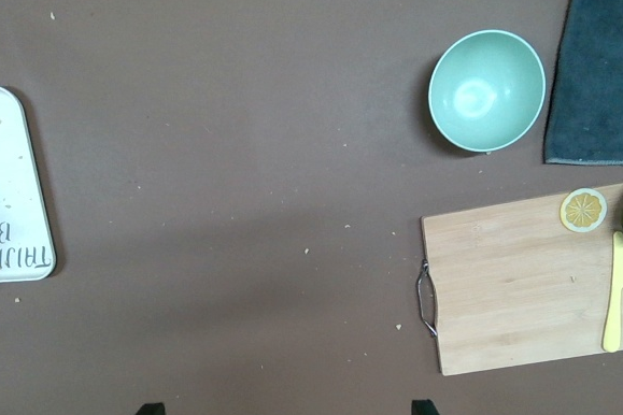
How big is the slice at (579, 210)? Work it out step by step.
Real span ≈ 6.0 cm
Edge pixels: (560, 210), (606, 210)
Span in pixels = 606 - 560 = 46 px
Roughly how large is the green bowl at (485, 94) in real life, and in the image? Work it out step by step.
Real span ≈ 13.5 cm
Edge pixels: (486, 30), (486, 151)
Span in pixels = 151 - 30 = 121 px
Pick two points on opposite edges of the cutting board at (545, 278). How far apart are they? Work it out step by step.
Real span ≈ 23.5 cm
Edge pixels: (437, 293), (610, 270)
Span in pixels = sqrt((610 - 437)^2 + (293 - 270)^2) = 175 px
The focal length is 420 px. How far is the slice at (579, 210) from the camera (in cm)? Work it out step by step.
Depth = focal length * real span / span in pixels = 420 * 6.0 / 46 = 54.8 cm
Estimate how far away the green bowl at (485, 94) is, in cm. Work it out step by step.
Depth = focal length * real span / span in pixels = 420 * 13.5 / 121 = 46.9 cm
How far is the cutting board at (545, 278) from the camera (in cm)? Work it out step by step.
Depth = focal length * real span / span in pixels = 420 * 23.5 / 175 = 56.4 cm
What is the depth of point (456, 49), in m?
0.485
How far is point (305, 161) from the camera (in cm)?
55.6
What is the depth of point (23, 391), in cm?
65.1
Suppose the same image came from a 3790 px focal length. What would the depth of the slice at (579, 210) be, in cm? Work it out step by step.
Depth = focal length * real span / span in pixels = 3790 * 6.0 / 46 = 494.3 cm
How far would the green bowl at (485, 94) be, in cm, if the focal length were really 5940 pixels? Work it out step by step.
Depth = focal length * real span / span in pixels = 5940 * 13.5 / 121 = 662.7 cm
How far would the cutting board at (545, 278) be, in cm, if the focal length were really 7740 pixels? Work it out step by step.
Depth = focal length * real span / span in pixels = 7740 * 23.5 / 175 = 1039.4 cm
